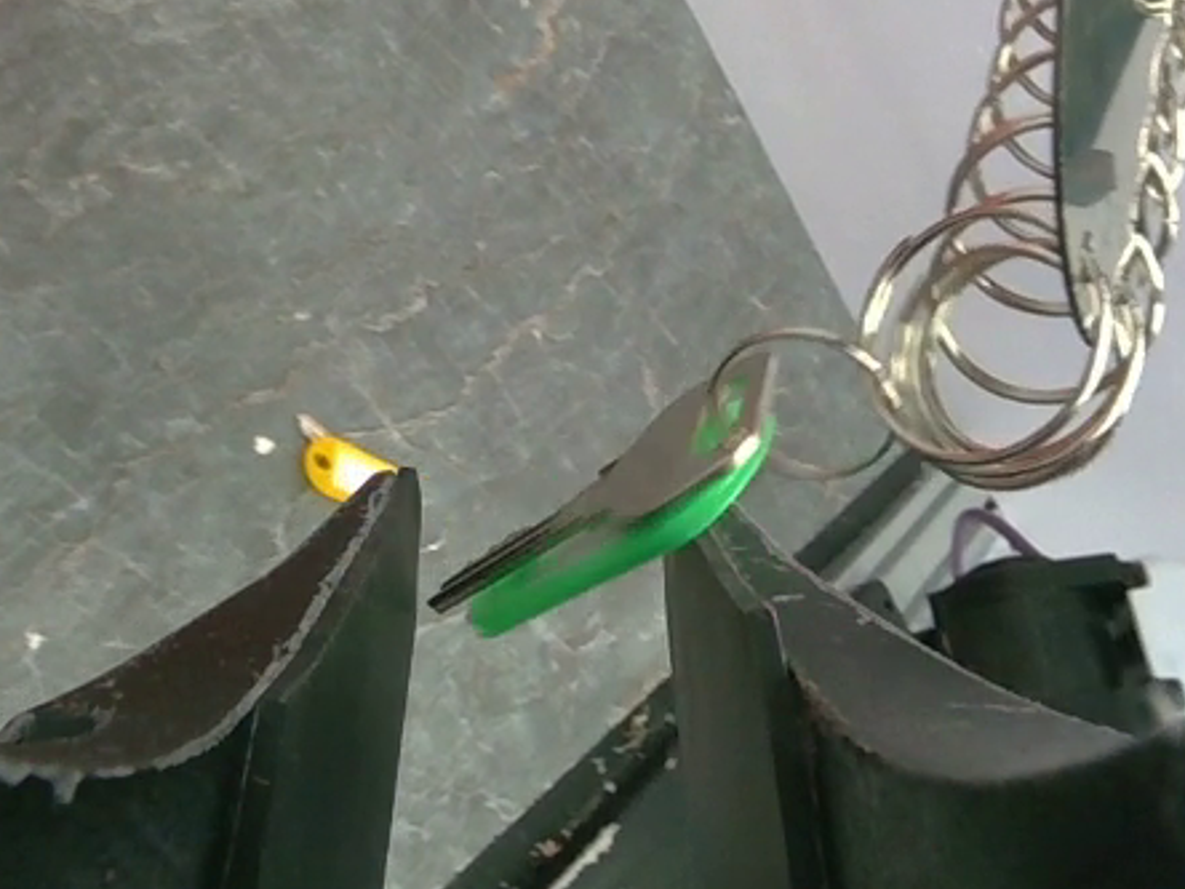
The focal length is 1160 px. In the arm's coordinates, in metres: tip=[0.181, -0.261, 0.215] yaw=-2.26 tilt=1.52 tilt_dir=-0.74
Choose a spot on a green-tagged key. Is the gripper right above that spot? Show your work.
Green-tagged key: at (657, 497)
Going straight down, the gripper lands at: (541, 499)
Offset right in the picture ≈ -0.010 m (measured in the arm's xy plane; from this camera angle, the point appears right of the landing spot)
Offset up in the picture ≈ -0.015 m
Picture right, in the arm's axes = (cos(yaw), sin(yaw)) = (cos(-2.26), sin(-2.26)) = (-0.636, -0.772)
Picture up, in the arm's axes = (-sin(yaw), cos(yaw)) = (0.772, -0.636)
Move = offset right × picture right + offset up × picture up = -0.010 × (-0.636, -0.772) + (-0.015) × (0.772, -0.636) = (-0.005, 0.017) m
Goal = tip + move = (0.181, -0.261) + (-0.005, 0.017) = (0.176, -0.244) m
Distance to move = √((-0.005)² + 0.017²) = 0.018 m
Lined up (within 0.02 m)? 0.018 < 0.02, so yes
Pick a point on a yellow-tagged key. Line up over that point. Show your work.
Yellow-tagged key: at (326, 460)
Going straight down, the gripper lands at: (541, 499)
Offset right in the picture ≈ 0.085 m (measured in the arm's xy plane; from this camera angle, the point appears left of the landing spot)
Offset up in the picture ≈ 0.126 m
Picture right, in the arm's axes = (cos(yaw), sin(yaw)) = (cos(-2.26), sin(-2.26)) = (-0.636, -0.772)
Picture up, in the arm's axes = (-sin(yaw), cos(yaw)) = (0.772, -0.636)
Move = offset right × picture right + offset up × picture up = 0.085 × (-0.636, -0.772) + 0.126 × (0.772, -0.636) = (0.043, -0.146) m
Goal = tip + move = (0.181, -0.261) + (0.043, -0.146) = (0.224, -0.407) m
Distance to move = √(0.043² + (-0.146)²) = 0.152 m
Lined up before moving (within 0.02 m)? 0.152 ≥ 0.02, so no
